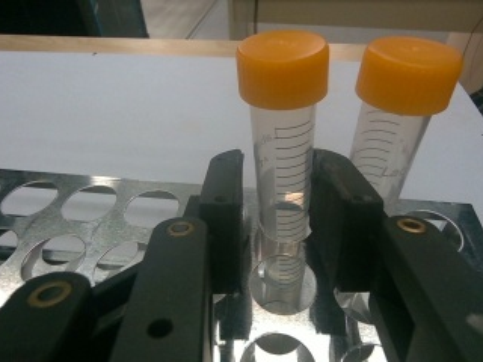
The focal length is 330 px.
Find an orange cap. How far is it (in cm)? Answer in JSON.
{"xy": [281, 56], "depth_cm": 6.2}
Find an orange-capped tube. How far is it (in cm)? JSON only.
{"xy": [409, 65], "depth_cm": 6.7}
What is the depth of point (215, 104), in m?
0.304
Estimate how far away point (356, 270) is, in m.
0.077
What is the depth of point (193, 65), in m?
0.363
